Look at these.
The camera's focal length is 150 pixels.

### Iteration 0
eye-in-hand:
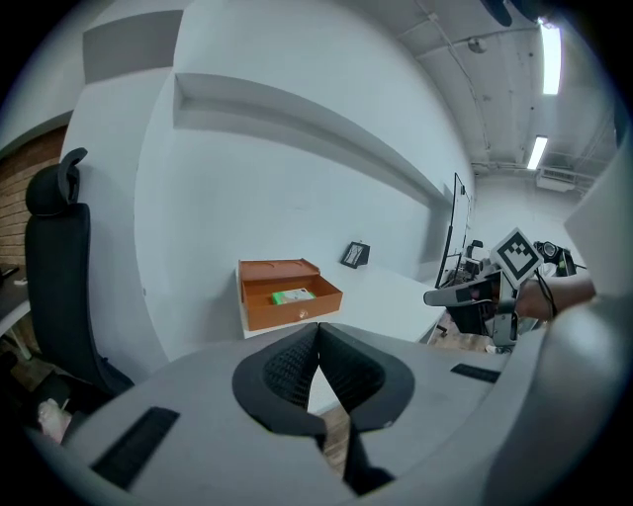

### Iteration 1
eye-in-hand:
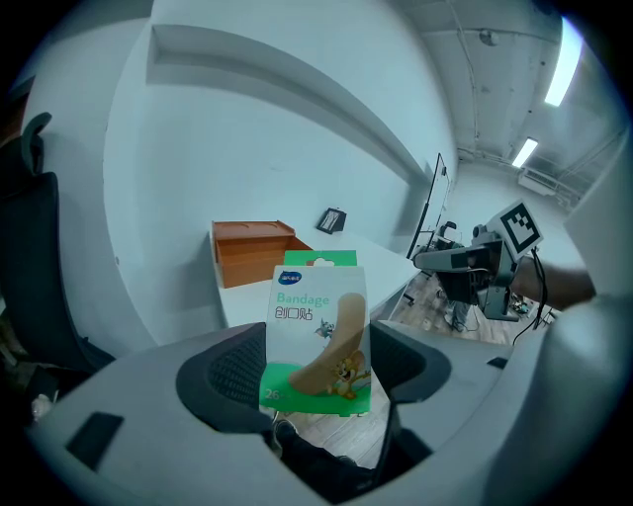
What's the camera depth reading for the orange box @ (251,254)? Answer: 462 mm
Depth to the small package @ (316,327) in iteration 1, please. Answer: 88 mm
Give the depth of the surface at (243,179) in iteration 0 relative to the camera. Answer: 606 mm
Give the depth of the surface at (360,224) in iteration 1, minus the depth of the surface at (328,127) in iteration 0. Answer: 648 mm
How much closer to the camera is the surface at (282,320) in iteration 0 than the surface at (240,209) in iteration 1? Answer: 314 mm
